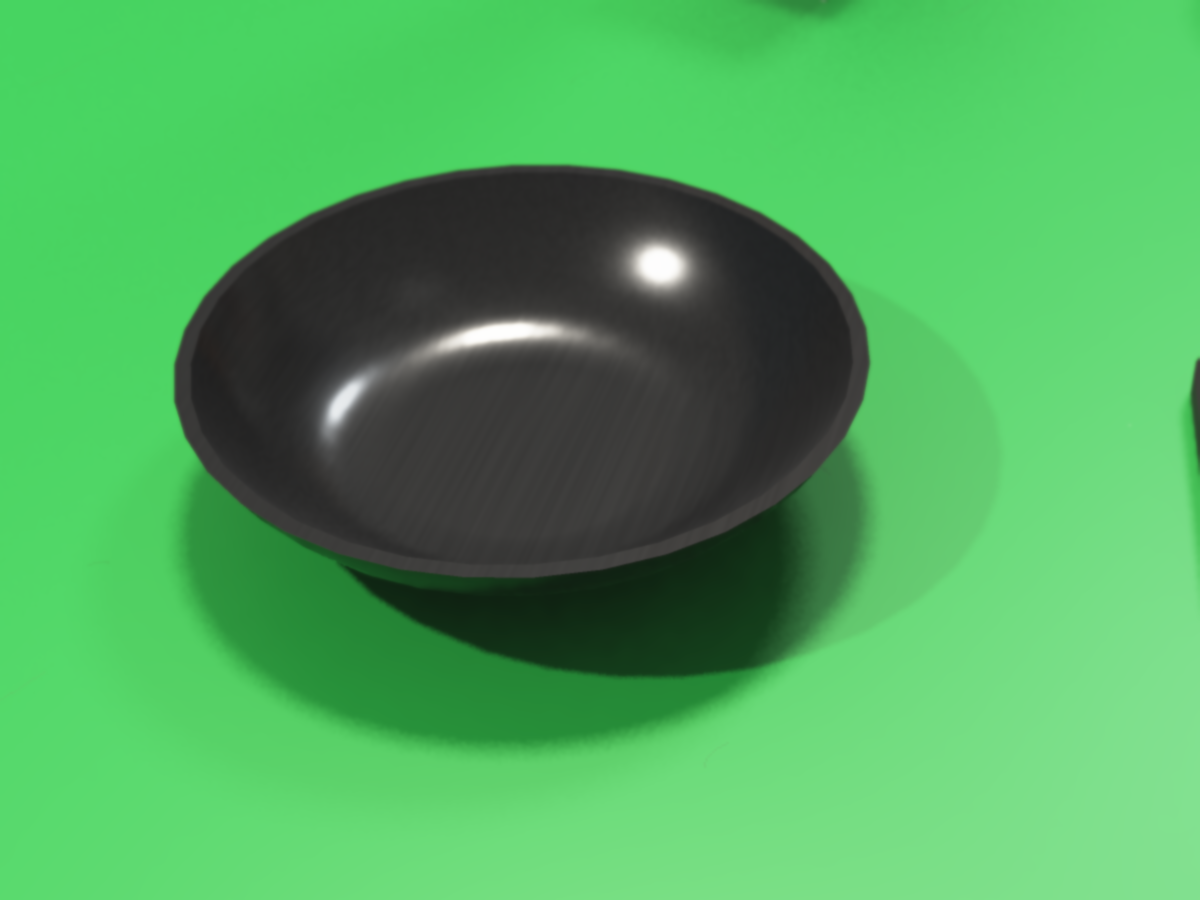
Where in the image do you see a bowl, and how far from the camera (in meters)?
(521, 376), 0.426 meters

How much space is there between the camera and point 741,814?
0.345 meters

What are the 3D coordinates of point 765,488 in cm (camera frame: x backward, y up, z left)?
(-38.2, -0.6, -2.8)

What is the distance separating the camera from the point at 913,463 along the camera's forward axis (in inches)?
16.12

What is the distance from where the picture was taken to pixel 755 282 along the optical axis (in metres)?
0.423

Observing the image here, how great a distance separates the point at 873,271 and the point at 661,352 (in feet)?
0.181

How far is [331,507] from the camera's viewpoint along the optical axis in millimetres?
393

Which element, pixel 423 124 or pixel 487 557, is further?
pixel 423 124

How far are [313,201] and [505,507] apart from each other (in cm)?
11.6

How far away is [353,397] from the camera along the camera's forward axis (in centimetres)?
42.0

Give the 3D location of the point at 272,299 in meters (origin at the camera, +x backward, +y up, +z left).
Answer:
(-0.420, 0.028, 0.060)

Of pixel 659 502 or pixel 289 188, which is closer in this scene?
pixel 659 502

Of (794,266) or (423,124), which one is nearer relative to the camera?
(794,266)

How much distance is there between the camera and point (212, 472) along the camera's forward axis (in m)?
0.370

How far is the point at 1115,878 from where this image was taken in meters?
0.333

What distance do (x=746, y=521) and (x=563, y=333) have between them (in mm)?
88

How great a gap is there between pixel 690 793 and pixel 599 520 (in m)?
0.062

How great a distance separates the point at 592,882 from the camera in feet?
1.099
